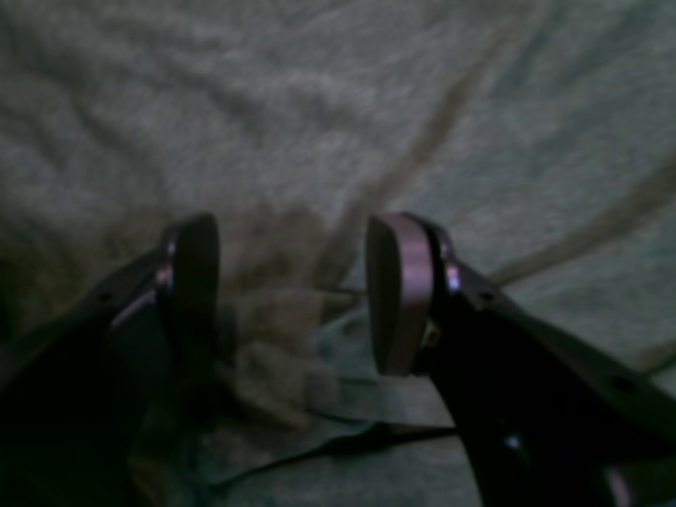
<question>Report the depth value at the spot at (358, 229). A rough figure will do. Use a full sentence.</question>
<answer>From the lens, the spot at (358, 229) is about 5 inches away.</answer>
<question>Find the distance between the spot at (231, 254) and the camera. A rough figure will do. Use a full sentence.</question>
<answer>By my estimate, the spot at (231, 254) is 5 inches from the camera.</answer>
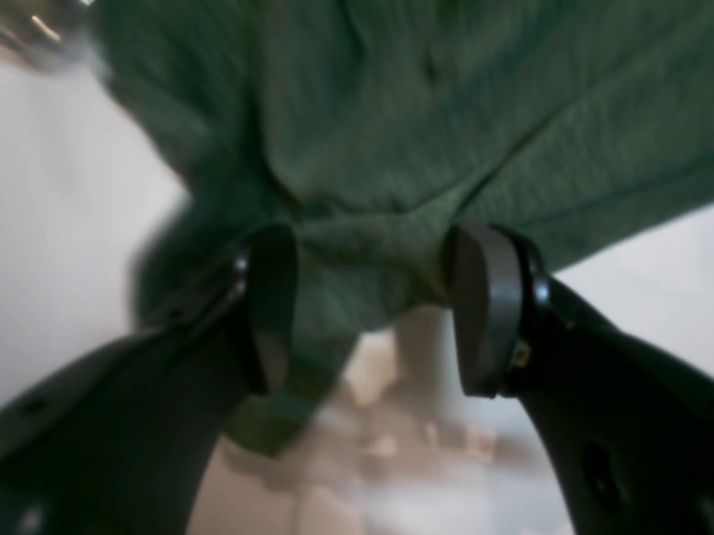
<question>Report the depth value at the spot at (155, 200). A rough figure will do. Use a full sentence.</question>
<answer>From the lens, the spot at (155, 200) is about 7 inches away.</answer>
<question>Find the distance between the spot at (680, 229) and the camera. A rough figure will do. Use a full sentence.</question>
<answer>By my estimate, the spot at (680, 229) is 5 inches from the camera.</answer>
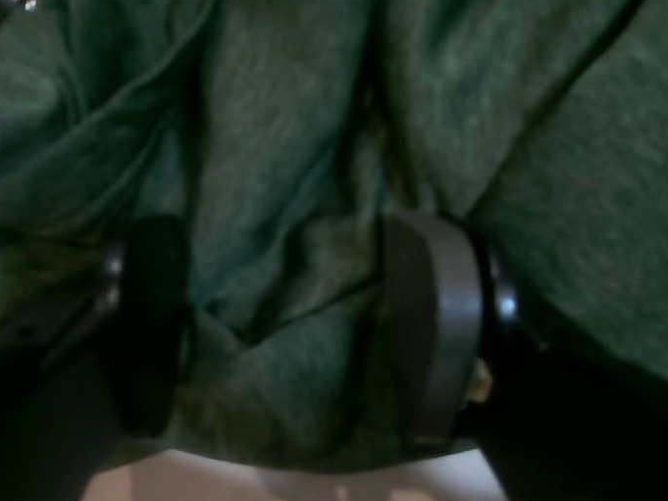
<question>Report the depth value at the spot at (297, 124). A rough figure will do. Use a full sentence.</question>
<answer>From the lens, the spot at (297, 124) is about 4 inches away.</answer>
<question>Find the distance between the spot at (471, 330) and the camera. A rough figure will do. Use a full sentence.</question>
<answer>By my estimate, the spot at (471, 330) is 3 inches from the camera.</answer>
